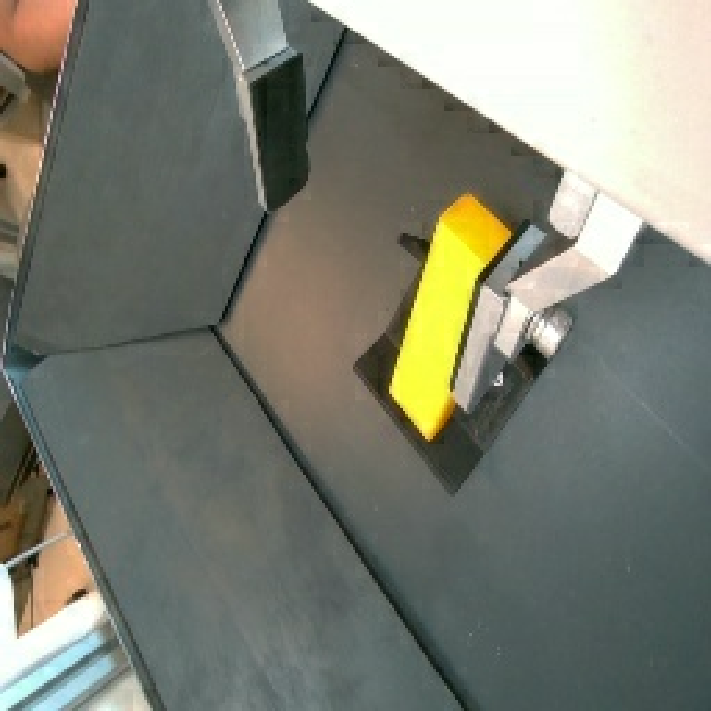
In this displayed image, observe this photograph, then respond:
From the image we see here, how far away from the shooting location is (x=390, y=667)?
0.397 m

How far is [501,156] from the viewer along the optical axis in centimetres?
34.8

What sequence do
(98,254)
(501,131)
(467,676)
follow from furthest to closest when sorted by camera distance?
(98,254) → (467,676) → (501,131)

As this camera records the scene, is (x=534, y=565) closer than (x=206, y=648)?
Yes

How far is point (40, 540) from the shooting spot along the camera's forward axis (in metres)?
2.377

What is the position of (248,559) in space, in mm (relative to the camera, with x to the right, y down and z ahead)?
(-99, 153, 431)

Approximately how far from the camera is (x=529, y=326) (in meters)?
0.106

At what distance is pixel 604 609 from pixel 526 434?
11.4 centimetres

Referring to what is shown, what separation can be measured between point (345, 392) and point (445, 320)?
0.173 meters

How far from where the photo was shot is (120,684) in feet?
1.458

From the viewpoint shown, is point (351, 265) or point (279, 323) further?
point (279, 323)

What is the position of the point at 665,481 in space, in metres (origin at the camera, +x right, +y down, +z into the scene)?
(0.227, 0.068, 0.306)

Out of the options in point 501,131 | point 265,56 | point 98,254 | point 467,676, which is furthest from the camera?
point 98,254

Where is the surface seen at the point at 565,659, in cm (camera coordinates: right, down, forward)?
(17.7, 18.5, 34.8)

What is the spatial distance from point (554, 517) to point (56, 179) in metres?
0.524

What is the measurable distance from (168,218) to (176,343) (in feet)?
0.382

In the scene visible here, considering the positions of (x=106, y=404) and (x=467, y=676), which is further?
(x=106, y=404)

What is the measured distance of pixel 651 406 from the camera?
0.308m

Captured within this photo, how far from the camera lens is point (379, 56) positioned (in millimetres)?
395

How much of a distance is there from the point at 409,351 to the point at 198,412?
27.1 cm

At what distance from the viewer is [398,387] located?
36.3 centimetres

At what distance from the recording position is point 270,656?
1.311 feet

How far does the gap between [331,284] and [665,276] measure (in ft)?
0.903
